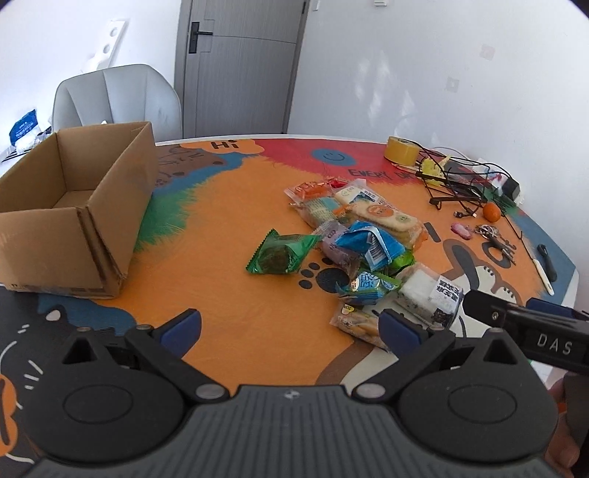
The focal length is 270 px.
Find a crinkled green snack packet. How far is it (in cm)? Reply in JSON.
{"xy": [281, 254], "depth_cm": 24.3}
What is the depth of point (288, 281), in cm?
25.9
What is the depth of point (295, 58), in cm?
165.7
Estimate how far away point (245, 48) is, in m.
1.492
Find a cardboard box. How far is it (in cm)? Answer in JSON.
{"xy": [74, 199], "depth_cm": 28.7}
